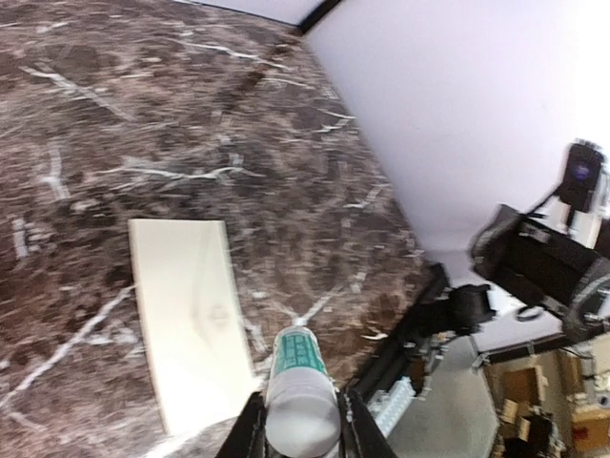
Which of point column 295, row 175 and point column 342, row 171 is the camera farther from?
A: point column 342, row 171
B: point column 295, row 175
A: point column 342, row 171
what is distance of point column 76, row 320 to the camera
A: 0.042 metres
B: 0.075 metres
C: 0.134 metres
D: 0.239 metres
D: 0.239 metres
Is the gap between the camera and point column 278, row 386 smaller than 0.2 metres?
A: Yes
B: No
A: Yes
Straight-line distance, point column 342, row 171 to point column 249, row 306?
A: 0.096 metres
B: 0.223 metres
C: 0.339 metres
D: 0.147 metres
C: 0.339 metres
